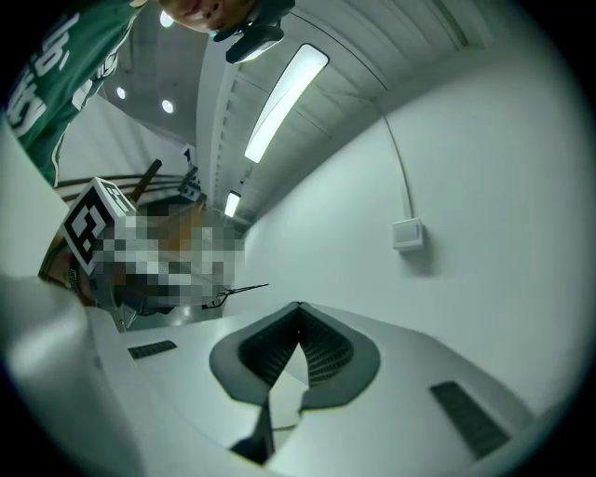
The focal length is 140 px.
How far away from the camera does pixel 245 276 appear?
6.362 ft

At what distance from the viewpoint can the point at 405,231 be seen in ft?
1.114

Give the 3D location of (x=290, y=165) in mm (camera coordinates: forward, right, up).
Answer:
(1737, -123, 941)

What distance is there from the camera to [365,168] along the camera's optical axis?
0.638 m

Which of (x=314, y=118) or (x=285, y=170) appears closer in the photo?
(x=314, y=118)

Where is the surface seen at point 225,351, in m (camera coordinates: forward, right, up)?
(0.046, -0.031, -0.049)

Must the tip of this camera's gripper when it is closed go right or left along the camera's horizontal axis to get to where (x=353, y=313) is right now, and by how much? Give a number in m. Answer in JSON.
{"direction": "right", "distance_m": 0.190}

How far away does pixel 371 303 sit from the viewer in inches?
15.34

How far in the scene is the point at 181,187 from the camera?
3.830 meters

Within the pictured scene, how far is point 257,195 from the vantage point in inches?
101.71

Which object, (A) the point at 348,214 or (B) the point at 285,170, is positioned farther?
(B) the point at 285,170

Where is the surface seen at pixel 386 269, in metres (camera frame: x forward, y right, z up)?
(0.392, 0.272, -0.106)

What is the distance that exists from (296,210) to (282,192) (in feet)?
2.660

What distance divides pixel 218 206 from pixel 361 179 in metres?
3.745

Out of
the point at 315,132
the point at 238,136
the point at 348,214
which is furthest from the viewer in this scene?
the point at 238,136

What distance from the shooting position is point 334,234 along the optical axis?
0.670 metres

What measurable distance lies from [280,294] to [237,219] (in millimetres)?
3085

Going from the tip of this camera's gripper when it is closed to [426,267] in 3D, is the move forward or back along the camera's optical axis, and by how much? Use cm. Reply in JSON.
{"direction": "forward", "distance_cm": 18.3}

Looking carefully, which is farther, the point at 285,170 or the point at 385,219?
the point at 285,170

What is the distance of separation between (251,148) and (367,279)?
1.421 m

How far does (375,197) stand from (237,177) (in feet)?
7.590

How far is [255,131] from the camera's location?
1005 millimetres

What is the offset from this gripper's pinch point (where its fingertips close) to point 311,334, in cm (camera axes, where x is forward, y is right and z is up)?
(-2.4, 1.5, -1.4)

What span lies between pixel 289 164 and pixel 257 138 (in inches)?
27.79

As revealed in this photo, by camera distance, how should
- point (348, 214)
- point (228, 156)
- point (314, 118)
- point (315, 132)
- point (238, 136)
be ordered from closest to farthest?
1. point (348, 214)
2. point (314, 118)
3. point (315, 132)
4. point (238, 136)
5. point (228, 156)

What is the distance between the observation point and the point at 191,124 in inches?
88.54

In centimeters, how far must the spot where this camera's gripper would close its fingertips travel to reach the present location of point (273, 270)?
107.5
